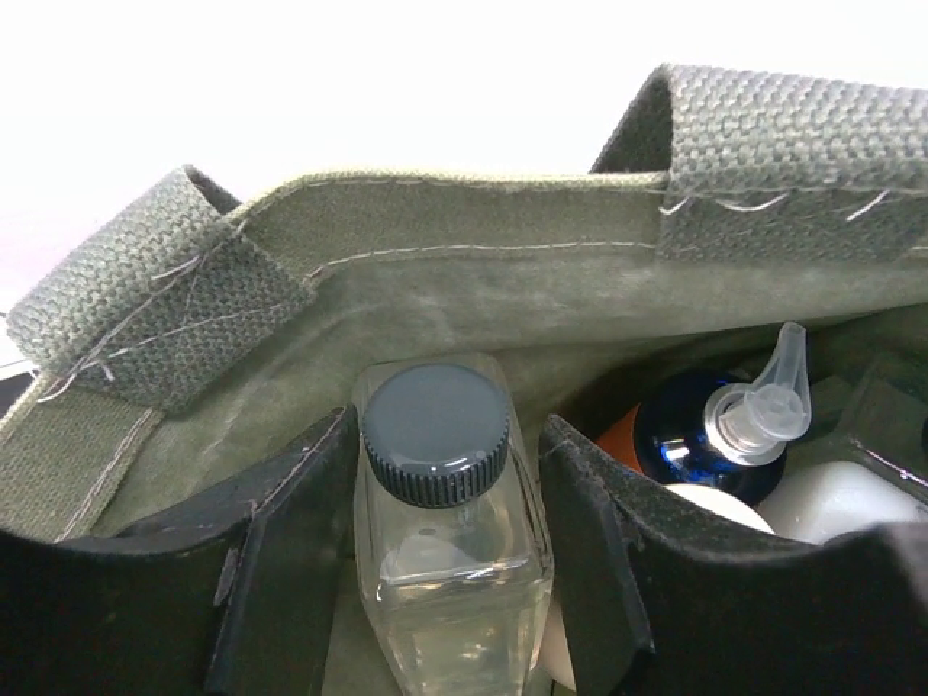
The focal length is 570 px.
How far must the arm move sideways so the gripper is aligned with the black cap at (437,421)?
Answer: left 2 millimetres
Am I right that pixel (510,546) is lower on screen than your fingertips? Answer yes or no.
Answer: yes
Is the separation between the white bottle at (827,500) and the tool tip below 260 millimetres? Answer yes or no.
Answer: yes
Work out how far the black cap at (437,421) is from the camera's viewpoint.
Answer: 131 millimetres
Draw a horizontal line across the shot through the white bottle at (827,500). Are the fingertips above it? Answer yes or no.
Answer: yes
